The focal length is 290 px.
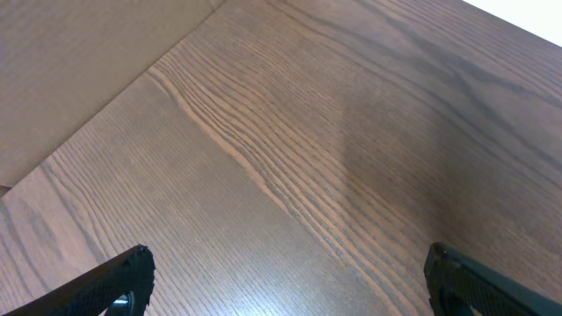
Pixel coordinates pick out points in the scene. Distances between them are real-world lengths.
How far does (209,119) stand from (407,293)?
0.293 m

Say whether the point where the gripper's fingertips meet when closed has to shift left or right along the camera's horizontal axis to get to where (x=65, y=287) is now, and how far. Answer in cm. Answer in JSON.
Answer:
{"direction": "left", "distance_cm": 5.2}

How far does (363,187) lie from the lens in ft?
1.000

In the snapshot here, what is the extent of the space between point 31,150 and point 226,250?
11.82 inches

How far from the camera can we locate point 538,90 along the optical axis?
31.0 centimetres

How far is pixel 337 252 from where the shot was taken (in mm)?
287

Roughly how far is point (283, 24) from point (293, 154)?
19.8 centimetres

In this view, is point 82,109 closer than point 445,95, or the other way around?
point 445,95

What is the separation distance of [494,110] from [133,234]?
43.1 centimetres

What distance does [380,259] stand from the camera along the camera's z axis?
279mm

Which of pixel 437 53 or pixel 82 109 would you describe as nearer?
pixel 437 53

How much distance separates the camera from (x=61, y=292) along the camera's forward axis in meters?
0.067

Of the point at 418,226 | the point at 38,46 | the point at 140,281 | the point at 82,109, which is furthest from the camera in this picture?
the point at 82,109

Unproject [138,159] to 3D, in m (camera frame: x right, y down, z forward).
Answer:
(-0.186, 0.001, 0.364)

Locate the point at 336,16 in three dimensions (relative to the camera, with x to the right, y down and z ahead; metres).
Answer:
(0.073, -0.196, 0.390)

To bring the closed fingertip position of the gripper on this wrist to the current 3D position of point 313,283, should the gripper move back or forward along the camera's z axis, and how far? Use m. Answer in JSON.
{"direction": "forward", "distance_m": 0.186}

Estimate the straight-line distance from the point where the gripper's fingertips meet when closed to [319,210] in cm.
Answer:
21.4

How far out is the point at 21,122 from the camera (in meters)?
0.346

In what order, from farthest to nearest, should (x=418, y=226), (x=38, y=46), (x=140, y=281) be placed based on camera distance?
(x=38, y=46) > (x=418, y=226) > (x=140, y=281)

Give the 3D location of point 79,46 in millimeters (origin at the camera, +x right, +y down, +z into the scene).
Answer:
(-247, -136, 341)

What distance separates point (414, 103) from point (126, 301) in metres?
0.332

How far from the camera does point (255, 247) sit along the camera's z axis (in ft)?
0.992

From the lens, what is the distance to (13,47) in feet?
0.985

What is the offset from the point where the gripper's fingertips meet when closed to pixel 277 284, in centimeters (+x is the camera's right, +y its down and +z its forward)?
(-0.4, 9.3, 19.1)

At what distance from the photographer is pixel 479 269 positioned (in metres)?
0.071

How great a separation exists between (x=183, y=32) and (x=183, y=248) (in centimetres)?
30.8

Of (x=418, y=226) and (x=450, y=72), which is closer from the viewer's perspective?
(x=418, y=226)
